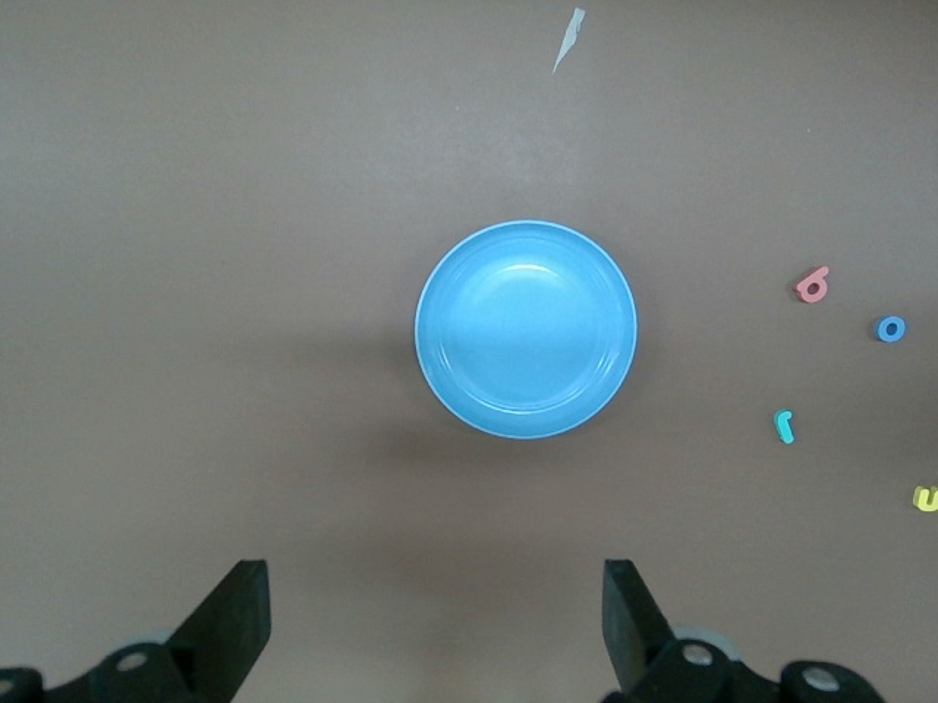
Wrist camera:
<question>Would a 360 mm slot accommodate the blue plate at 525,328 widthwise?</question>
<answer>yes</answer>
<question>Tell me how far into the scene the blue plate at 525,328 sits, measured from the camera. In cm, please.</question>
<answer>52.2 cm</answer>
